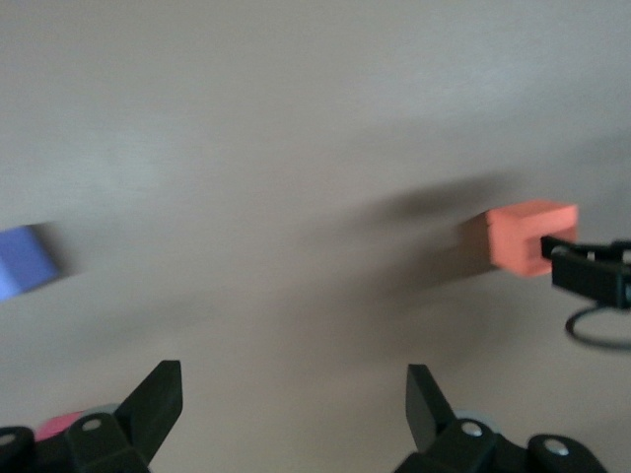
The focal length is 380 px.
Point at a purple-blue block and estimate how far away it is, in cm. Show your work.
Pixel: (22, 260)
Opposite edges: (14, 228), (33, 290)
Span in the image = √((33 - 14)² + (290 - 228)²) = 65 px
Actual span ≈ 6.5 cm
Distance from the camera = focal length × actual span / span in the image = 380 × 6.5 / 65 = 38.0 cm
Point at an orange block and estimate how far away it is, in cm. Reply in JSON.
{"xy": [527, 236], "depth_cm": 36.7}
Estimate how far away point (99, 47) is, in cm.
35.9
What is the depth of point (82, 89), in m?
0.37
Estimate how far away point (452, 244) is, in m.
0.43
